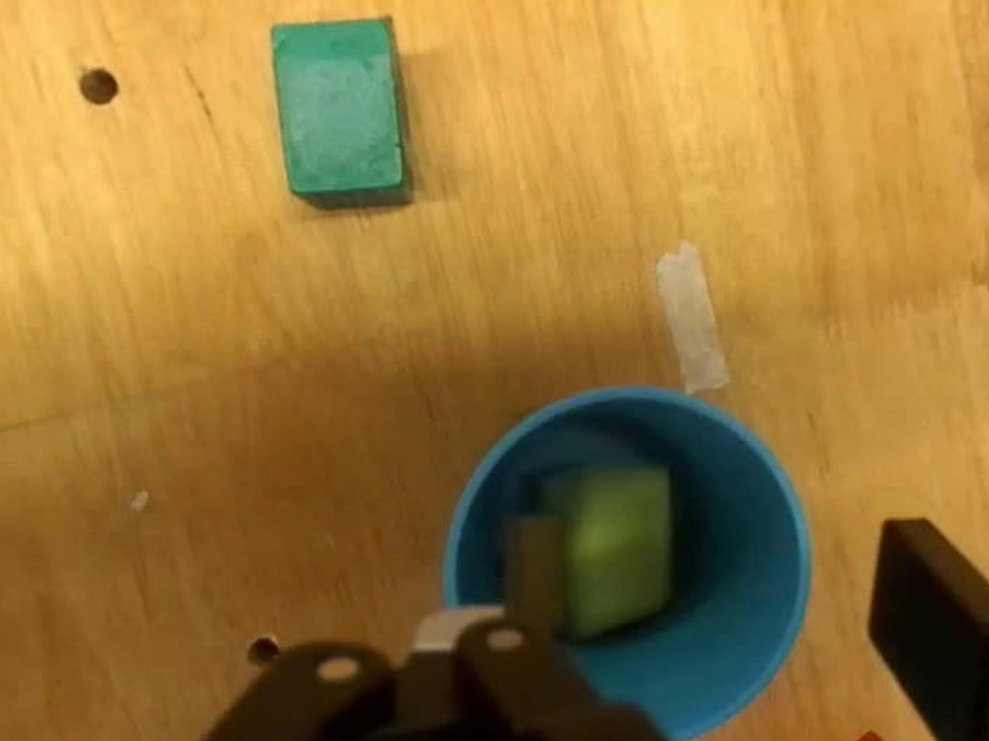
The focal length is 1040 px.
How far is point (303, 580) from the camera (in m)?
0.297
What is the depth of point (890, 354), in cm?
29.8
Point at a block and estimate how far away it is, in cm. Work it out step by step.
Position in the image: (330, 54)
Endpoints: (279, 121), (402, 108)
Apparent size = √((402 − 279)² + (121 − 108)²) = 124 px
Physical size ≈ 2.9 cm
Depth = focal length × physical size / apparent size = 1040 × 2.9 / 124 = 24.3 cm
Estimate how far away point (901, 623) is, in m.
0.163
